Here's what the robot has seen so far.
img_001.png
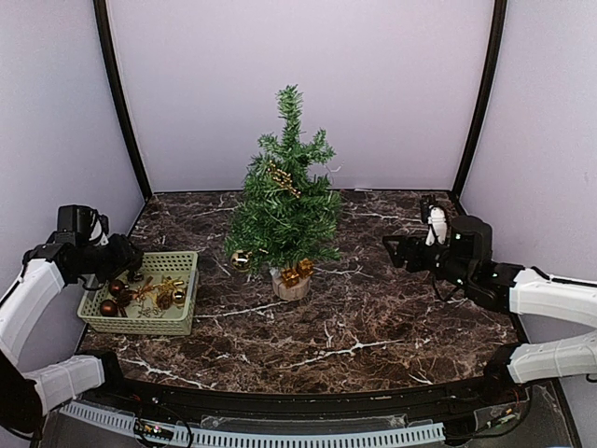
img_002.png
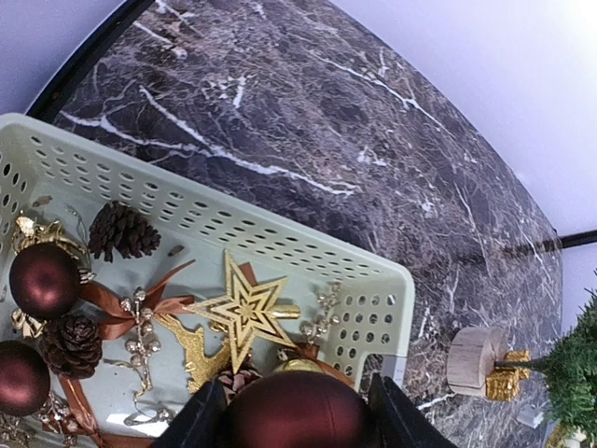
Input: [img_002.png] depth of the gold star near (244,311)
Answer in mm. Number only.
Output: 230
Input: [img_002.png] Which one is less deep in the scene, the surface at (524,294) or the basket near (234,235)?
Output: basket near (234,235)
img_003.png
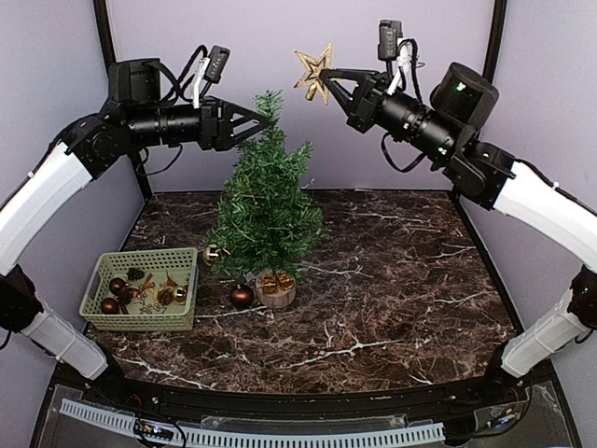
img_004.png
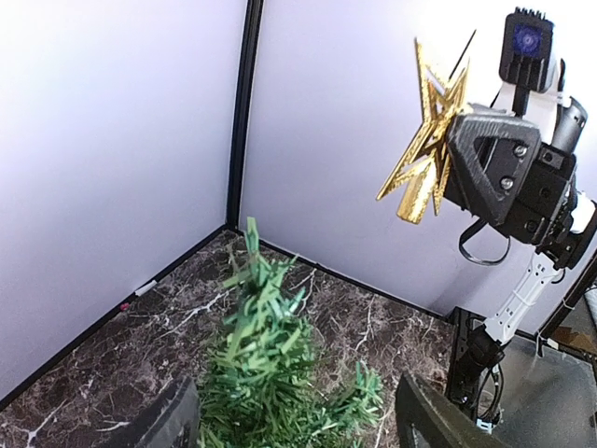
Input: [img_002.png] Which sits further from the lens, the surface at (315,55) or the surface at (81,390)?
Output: surface at (315,55)
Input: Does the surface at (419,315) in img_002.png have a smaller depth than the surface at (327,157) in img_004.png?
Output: Yes.
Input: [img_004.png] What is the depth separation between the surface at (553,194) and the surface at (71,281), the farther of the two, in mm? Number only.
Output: 364
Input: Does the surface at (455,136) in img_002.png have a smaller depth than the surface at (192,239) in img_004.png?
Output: Yes.
